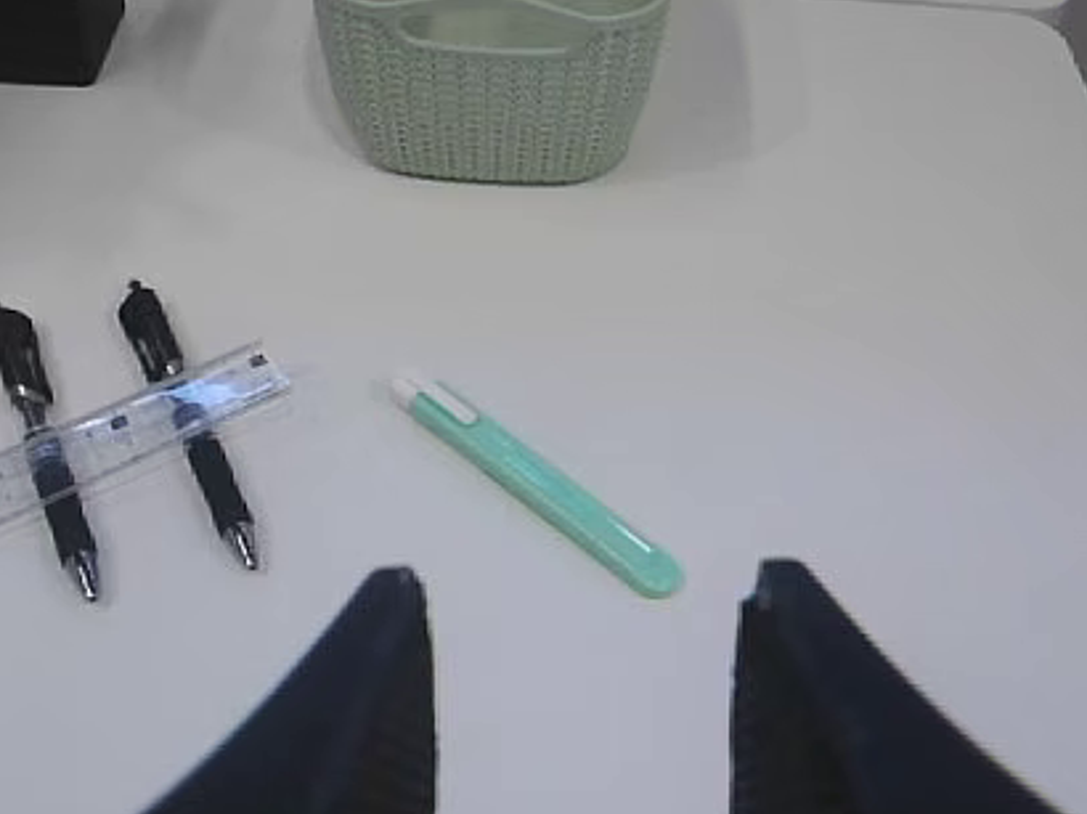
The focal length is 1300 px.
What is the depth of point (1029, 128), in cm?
63.7
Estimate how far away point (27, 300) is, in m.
0.51
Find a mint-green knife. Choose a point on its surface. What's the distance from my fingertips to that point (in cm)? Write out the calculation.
Where the fingertips would meet: at (577, 601), depth ≈ 12.1 cm
Mint-green knife: at (536, 483), depth ≈ 44.4 cm
Forward = object depth − fingertip depth = 44.4 − 12.1 = 32.3 cm
Right of the fingertips ≈ -1.7 cm
Down from the fingertips ≈ 2.8 cm
Straight-line distance = √(forward² + right² + down²) = √(32.3² + (-1.7)² + 2.8²) = 32.5 cm
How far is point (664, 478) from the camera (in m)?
0.46
